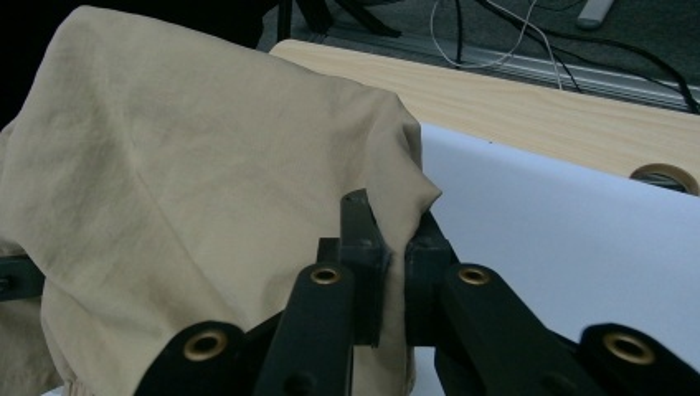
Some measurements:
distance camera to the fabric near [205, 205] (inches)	7.5
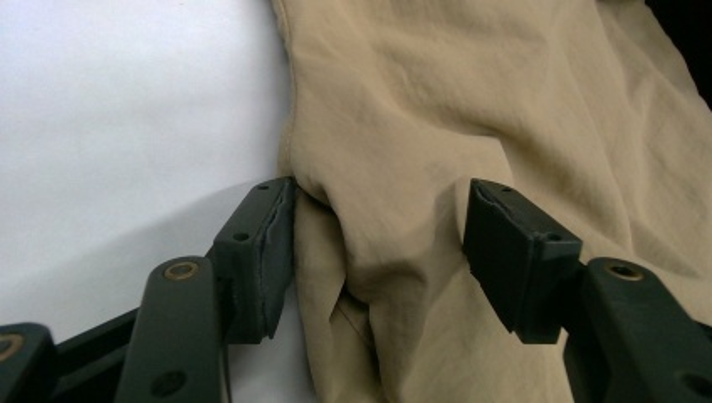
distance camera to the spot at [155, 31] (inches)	4.3
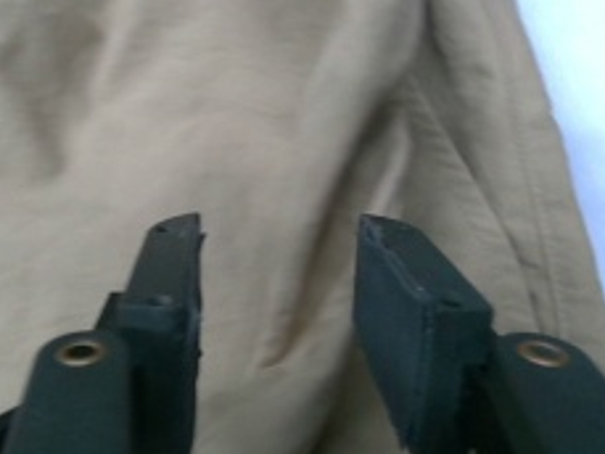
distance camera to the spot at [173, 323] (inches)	2.8
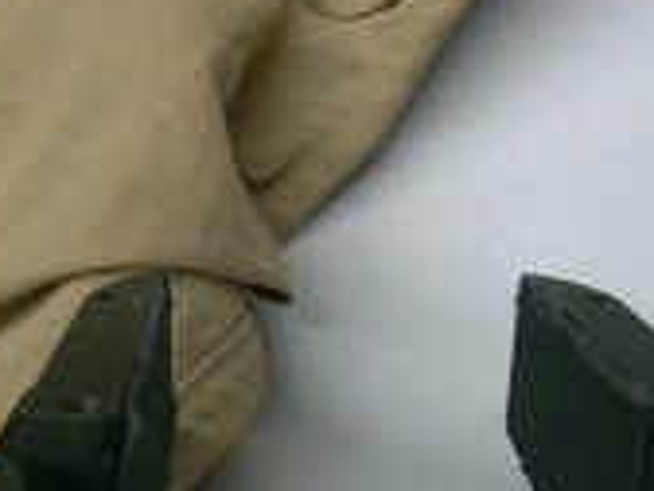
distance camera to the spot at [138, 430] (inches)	3.1
